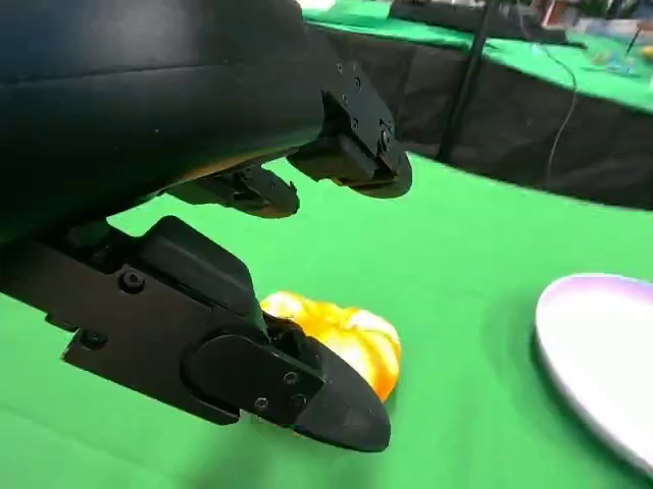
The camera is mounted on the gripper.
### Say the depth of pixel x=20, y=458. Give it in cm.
About 20.9 cm

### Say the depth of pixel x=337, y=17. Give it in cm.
About 92.3 cm

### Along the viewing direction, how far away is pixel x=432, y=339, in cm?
About 31.3 cm

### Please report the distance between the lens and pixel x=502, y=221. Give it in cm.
About 47.8 cm

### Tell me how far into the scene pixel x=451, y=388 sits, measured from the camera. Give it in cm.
About 27.7 cm

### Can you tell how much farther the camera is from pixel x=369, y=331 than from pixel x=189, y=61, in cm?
About 21.7 cm

